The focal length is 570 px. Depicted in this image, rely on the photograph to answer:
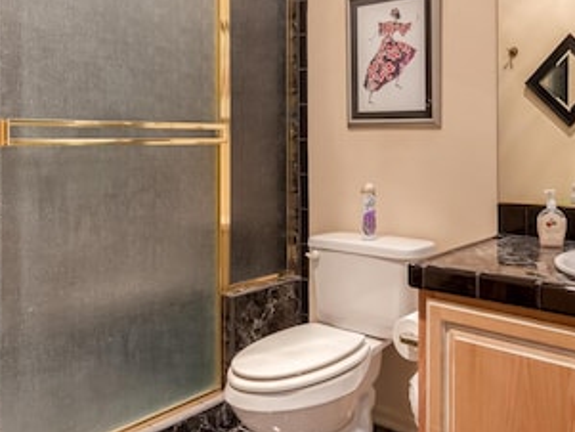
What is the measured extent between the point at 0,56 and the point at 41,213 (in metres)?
0.47

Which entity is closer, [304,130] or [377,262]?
[377,262]

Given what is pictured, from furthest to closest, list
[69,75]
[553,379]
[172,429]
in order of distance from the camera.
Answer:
1. [172,429]
2. [69,75]
3. [553,379]

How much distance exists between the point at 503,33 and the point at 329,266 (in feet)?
3.53

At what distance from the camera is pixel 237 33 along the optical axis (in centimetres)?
233

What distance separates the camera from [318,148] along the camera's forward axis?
249 centimetres

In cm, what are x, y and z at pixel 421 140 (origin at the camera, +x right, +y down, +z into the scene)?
(51, -29, 209)

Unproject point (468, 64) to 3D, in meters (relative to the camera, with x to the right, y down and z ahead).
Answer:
(0.64, -0.54, 1.90)

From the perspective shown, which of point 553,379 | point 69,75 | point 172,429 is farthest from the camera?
point 172,429

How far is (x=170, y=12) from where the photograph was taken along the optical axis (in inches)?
83.3

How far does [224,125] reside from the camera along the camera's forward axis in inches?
91.0

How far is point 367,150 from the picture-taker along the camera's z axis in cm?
228

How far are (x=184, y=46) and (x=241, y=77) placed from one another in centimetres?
29

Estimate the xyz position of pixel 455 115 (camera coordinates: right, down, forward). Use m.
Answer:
(0.61, -0.36, 1.96)

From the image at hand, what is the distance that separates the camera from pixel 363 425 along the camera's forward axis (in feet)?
6.89

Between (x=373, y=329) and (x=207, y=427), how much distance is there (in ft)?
2.53

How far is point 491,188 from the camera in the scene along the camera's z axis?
189cm

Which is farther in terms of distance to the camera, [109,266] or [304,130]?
[304,130]

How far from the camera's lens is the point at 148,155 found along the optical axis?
213 centimetres

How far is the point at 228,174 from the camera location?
2355 millimetres

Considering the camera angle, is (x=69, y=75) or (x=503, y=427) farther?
(x=69, y=75)

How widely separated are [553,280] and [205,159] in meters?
1.45

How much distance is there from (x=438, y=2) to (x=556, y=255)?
101 centimetres
